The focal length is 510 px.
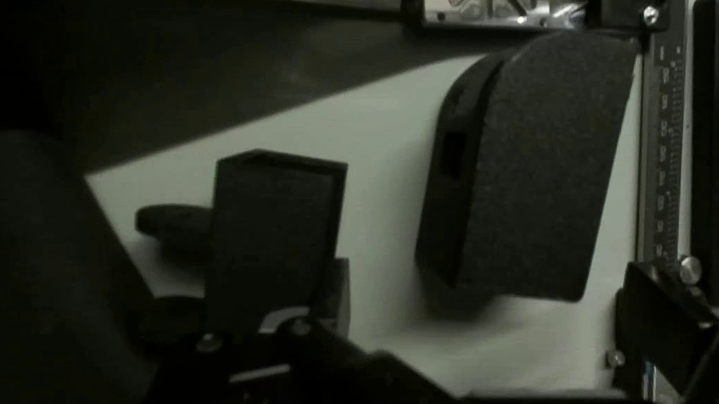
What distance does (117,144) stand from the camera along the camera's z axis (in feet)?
0.577

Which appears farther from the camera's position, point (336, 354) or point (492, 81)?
point (492, 81)

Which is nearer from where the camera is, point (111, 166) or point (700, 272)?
point (111, 166)

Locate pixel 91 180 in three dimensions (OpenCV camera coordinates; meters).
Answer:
(-0.089, -0.007, 0.177)

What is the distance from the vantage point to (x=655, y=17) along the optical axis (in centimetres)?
17.7

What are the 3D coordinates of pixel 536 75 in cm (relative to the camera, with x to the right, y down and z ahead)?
(5.2, -3.7, 14.7)

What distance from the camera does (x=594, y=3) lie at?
17.4 centimetres

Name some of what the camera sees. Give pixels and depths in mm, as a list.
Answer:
- rounded peg (538,168): 152 mm

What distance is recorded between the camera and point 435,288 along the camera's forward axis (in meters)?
0.197

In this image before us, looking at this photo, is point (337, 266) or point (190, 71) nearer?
point (337, 266)

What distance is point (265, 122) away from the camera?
0.593 feet

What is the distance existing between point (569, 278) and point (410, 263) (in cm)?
5.9

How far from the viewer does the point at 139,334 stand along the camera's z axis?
0.532ft

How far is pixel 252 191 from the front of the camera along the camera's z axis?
140mm

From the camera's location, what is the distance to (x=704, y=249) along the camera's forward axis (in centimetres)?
20.1

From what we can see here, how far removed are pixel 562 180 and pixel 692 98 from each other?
0.088m

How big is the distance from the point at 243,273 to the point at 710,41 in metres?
0.189

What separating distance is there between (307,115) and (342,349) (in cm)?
9.9
